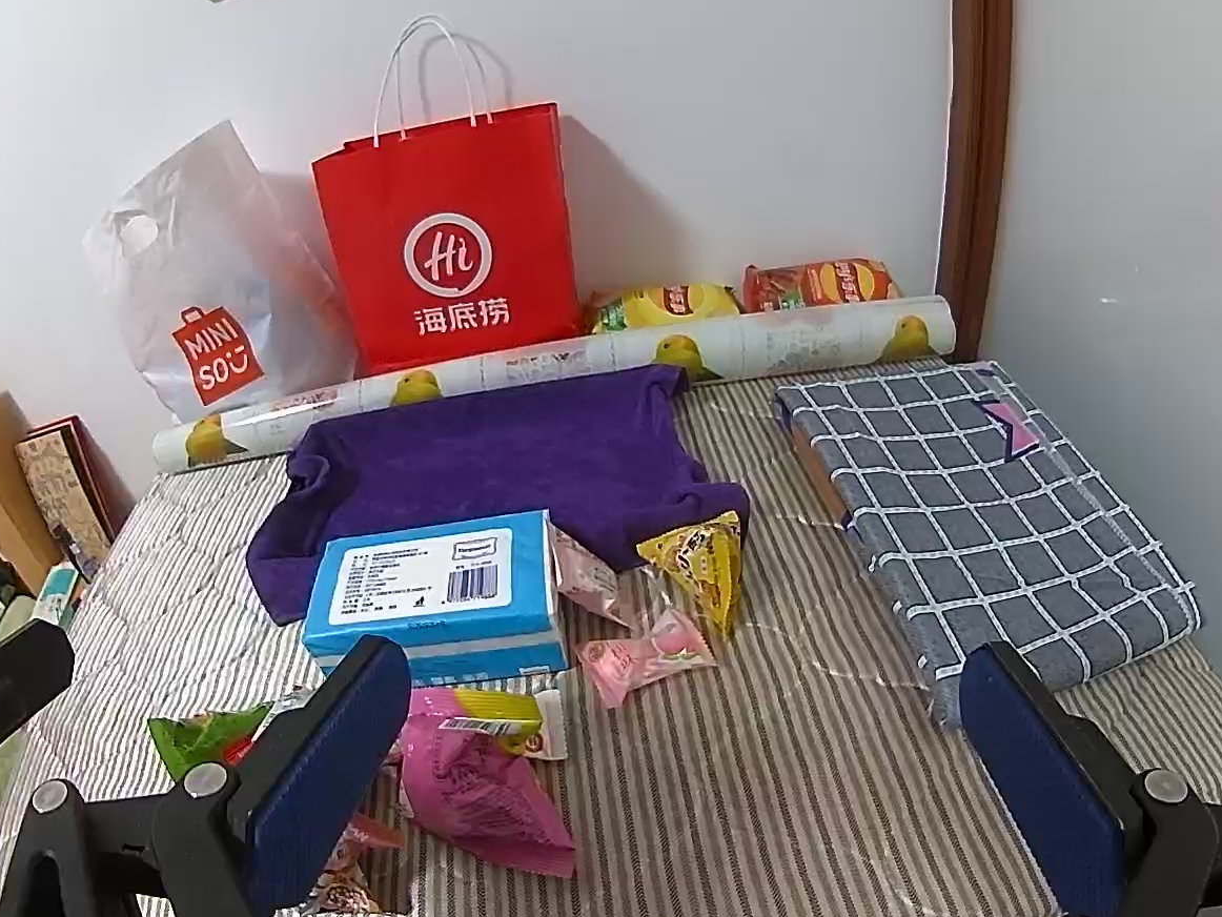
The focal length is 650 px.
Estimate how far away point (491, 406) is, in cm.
57.1
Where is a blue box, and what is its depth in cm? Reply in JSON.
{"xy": [465, 593], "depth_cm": 34.3}
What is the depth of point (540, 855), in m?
0.256
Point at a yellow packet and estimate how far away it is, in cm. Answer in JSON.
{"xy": [699, 555], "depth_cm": 37.4}
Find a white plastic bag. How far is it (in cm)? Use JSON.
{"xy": [226, 308], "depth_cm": 49.3}
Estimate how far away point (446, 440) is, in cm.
56.2
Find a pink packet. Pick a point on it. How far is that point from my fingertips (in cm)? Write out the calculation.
Where the fingertips would meet: at (691, 634), depth ~ 12.9 cm
Pink packet: at (617, 664), depth ~ 35.0 cm
Forward = object depth - fingertip depth = 35.0 - 12.9 = 22.1 cm
Right of the fingertips ~ -3.9 cm
Down from the fingertips ~ 8.0 cm
Straight-line distance = sqrt(forward**2 + right**2 + down**2) = sqrt(22.1**2 + (-3.9)**2 + 8.0**2) = 23.8 cm
